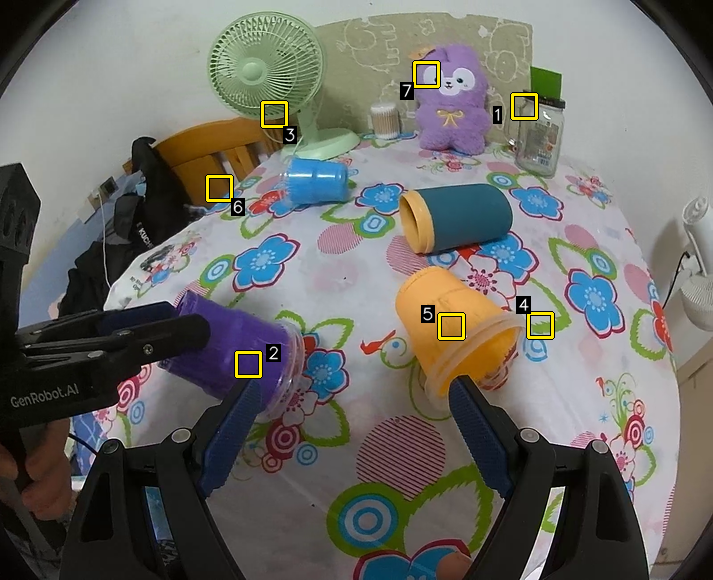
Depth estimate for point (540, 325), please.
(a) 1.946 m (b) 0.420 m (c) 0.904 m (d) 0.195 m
d
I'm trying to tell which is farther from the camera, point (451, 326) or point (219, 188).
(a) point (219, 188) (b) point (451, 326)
a
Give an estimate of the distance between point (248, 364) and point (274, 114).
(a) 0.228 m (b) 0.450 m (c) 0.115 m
b
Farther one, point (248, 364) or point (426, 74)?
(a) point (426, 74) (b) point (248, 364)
a
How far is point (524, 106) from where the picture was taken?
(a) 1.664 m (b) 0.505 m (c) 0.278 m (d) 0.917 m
c
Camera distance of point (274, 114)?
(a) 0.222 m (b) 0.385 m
b
